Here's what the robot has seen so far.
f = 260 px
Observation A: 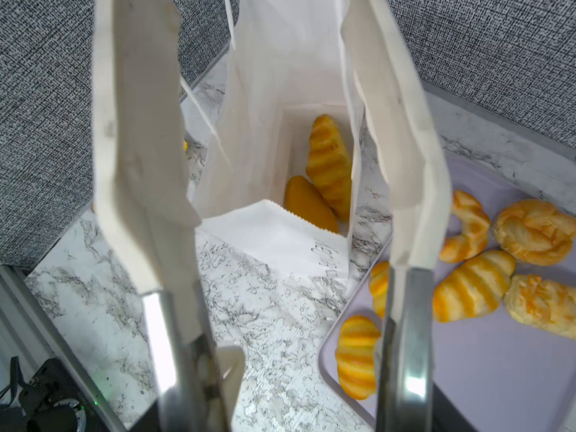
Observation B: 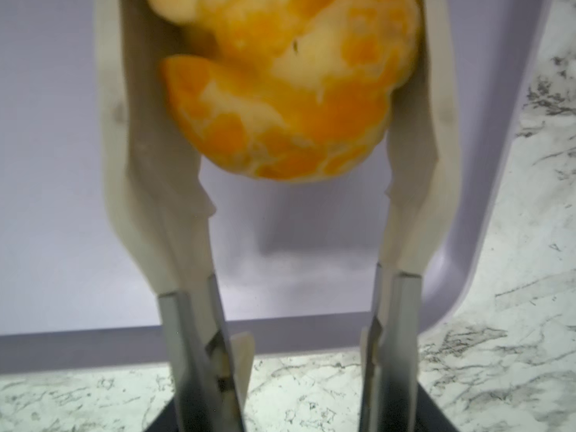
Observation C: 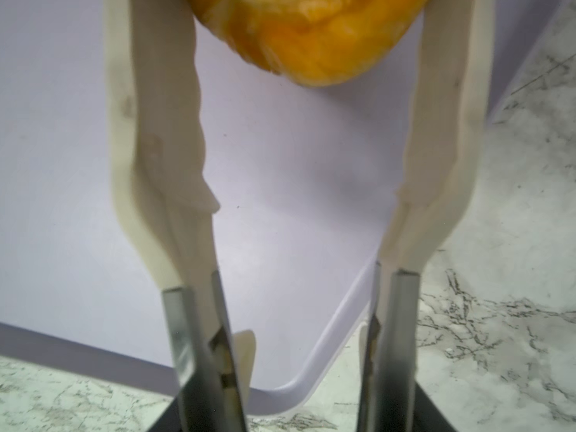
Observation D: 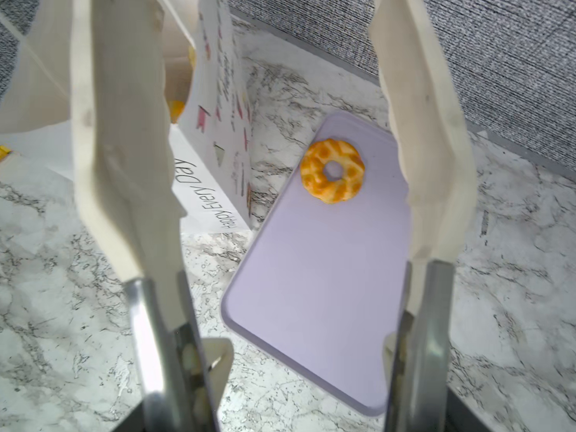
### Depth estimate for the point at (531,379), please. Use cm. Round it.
The point at (531,379) is at a depth of 36 centimetres.

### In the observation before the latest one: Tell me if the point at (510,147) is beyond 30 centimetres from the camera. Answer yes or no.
no

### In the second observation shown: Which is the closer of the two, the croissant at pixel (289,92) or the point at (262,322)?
From the camera's viewpoint, the closer of the croissant at pixel (289,92) and the point at (262,322) is the croissant at pixel (289,92).

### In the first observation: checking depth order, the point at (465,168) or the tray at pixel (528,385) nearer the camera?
Between the point at (465,168) and the tray at pixel (528,385), the one that comes first in depth is the tray at pixel (528,385).

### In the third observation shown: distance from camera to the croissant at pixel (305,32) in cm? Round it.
The camera depth at the croissant at pixel (305,32) is 6 centimetres.

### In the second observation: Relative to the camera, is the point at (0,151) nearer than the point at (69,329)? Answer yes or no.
yes

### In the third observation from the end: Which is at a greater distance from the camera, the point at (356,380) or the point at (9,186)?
Ranking the point at (356,380) and the point at (9,186) by depth, the farther comes out as the point at (356,380).

